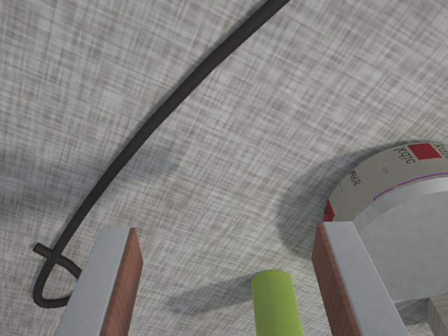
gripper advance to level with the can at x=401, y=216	36 mm
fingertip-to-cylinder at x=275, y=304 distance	116 mm
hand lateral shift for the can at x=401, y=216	77 mm to the right
